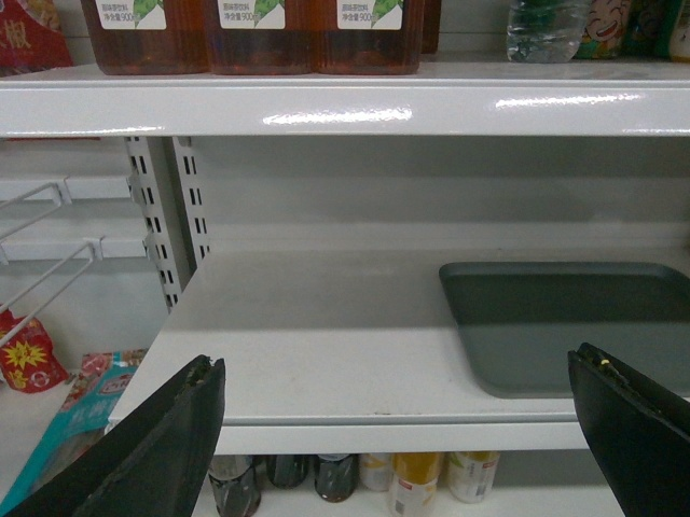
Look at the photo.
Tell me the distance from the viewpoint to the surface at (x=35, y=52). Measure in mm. Somewhere near 505 millimeters.
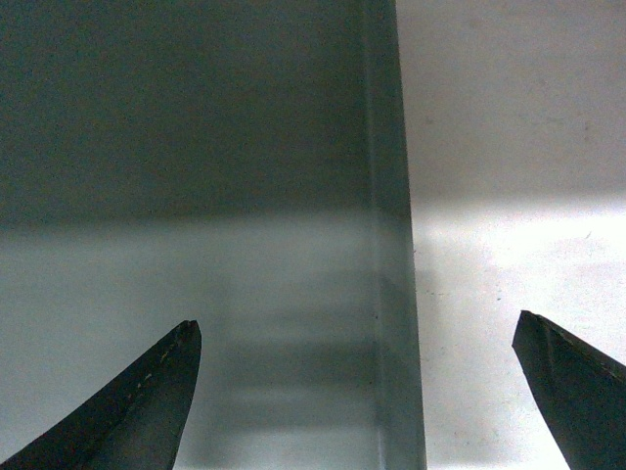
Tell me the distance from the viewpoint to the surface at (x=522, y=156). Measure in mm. Somewhere near 134 millimeters.
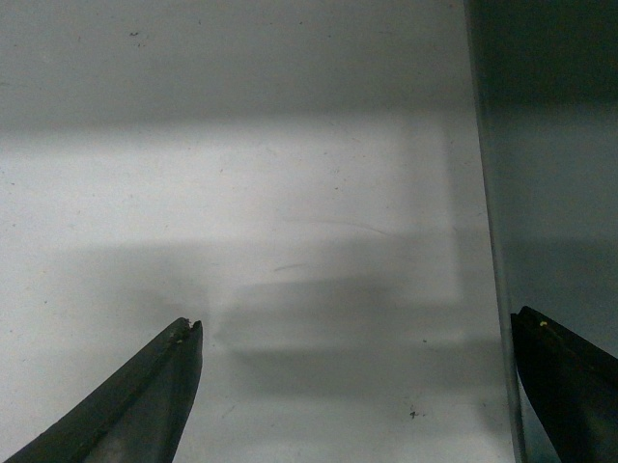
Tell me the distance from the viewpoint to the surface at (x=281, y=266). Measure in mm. Somewhere near 111 millimeters.
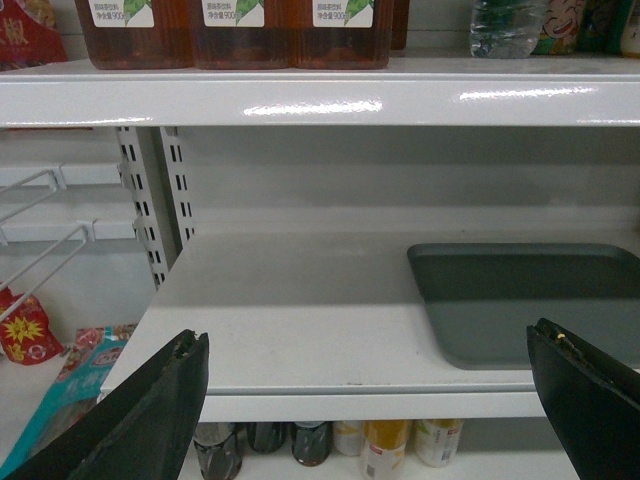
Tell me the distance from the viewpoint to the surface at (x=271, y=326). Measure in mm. Somewhere near 491 millimeters.
